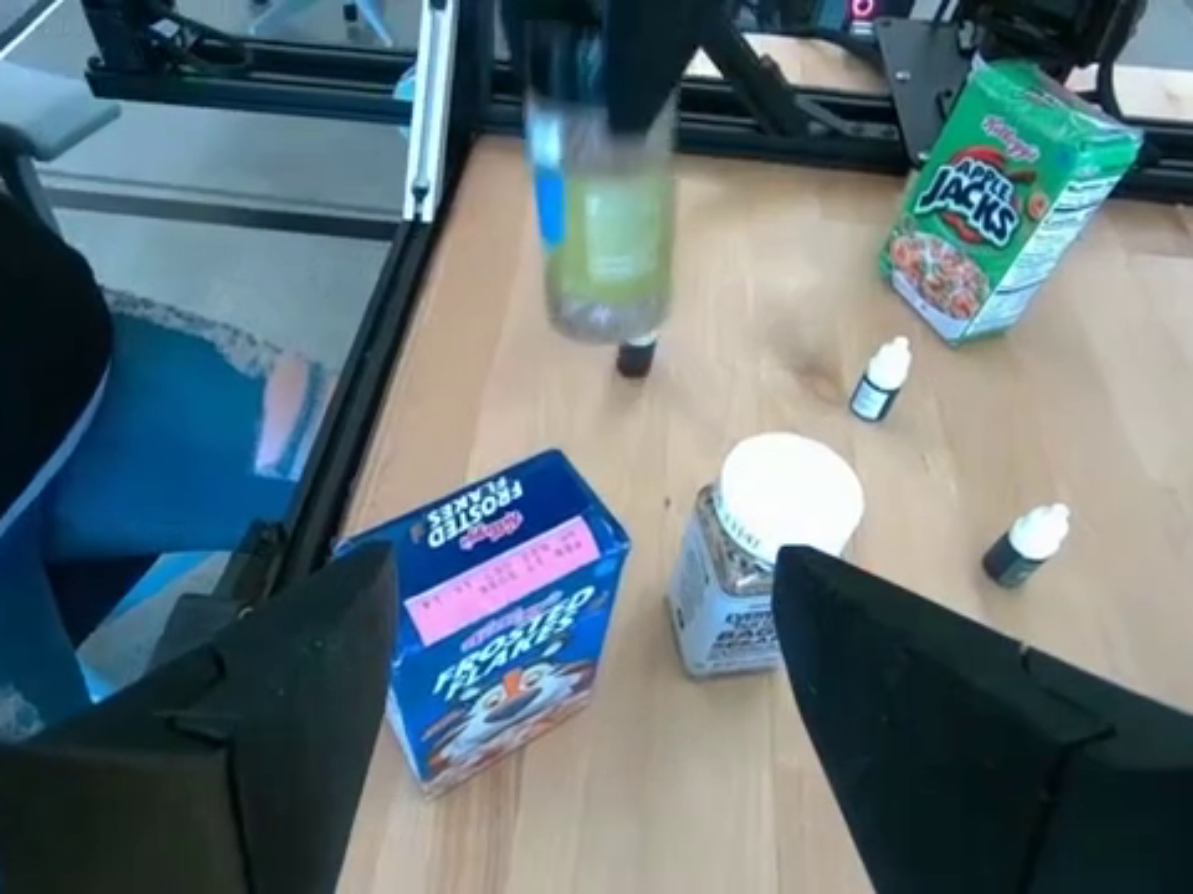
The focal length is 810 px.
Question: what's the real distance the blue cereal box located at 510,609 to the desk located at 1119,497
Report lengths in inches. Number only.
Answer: 13.3

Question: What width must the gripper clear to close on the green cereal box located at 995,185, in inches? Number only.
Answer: 3.3

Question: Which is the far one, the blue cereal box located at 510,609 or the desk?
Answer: desk

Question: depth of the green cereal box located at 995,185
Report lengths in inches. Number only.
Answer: 15.6

